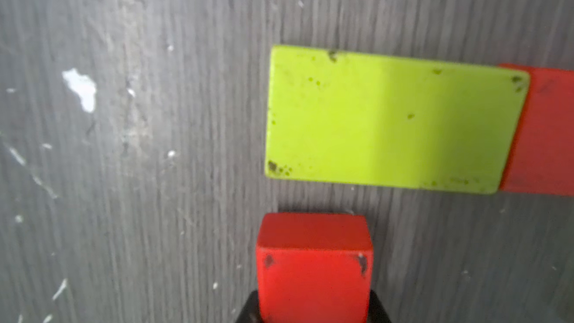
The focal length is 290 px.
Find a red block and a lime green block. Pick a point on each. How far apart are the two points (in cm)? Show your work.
Red block: pixel (314, 257), depth ≈ 7.1 cm
Lime green block: pixel (393, 120), depth ≈ 6.8 cm
Gap across the image ≈ 3.6 cm
Depth gap = 7.1 - 6.8 = 0.3 cm
Distance = √(gap across the image² + depth gap²) = √(3.6² + 0.3²) = 3.6 cm
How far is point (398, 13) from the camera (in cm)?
7.7
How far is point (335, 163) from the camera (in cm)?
7.0
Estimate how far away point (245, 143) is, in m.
0.09
